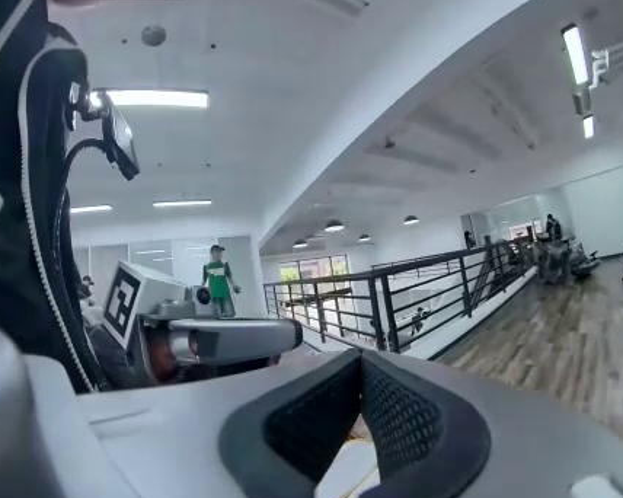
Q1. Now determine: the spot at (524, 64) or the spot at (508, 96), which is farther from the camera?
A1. spot at (508, 96)

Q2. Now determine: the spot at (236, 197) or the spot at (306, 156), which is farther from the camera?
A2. spot at (236, 197)

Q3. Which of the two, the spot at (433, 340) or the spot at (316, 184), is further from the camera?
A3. spot at (316, 184)

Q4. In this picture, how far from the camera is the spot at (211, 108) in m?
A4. 2.92

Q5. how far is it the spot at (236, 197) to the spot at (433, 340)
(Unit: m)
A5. 5.51

